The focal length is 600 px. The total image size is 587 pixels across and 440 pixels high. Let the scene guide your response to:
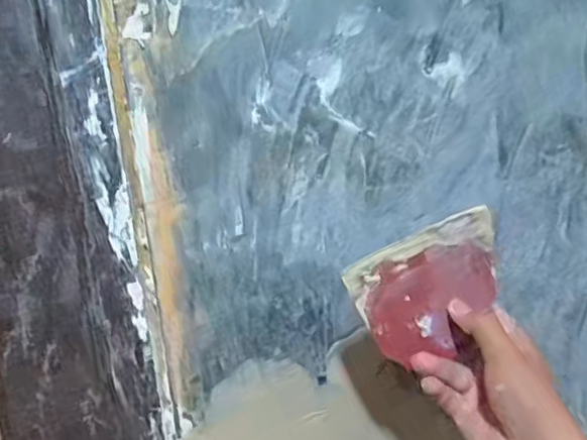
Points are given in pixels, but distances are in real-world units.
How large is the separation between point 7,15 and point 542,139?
40.9 centimetres

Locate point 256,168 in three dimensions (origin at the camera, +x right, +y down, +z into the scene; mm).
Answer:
(-27, -37, 432)

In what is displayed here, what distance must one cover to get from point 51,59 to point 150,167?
9.1 centimetres

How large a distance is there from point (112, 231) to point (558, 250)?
15.08 inches

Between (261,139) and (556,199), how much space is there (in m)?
0.271

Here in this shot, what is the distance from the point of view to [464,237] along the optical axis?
43.7 cm

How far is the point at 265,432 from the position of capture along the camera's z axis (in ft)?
1.596

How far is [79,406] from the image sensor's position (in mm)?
445

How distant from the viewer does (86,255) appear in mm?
417

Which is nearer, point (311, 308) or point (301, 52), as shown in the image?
point (301, 52)

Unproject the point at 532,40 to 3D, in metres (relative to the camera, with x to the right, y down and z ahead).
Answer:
(0.189, -0.141, 0.474)

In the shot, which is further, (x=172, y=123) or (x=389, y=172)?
(x=389, y=172)

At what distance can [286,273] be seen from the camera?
46.1cm

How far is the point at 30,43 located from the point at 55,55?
0.052 ft

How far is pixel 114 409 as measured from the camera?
45.1 cm

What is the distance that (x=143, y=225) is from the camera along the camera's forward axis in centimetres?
41.9

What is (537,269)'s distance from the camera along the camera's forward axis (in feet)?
1.749

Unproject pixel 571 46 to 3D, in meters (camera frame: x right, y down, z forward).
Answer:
(0.225, -0.140, 0.486)

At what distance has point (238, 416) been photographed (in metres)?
0.478

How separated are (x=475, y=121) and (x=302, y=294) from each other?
0.194 metres

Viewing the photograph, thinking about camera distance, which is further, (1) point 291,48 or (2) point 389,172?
(2) point 389,172
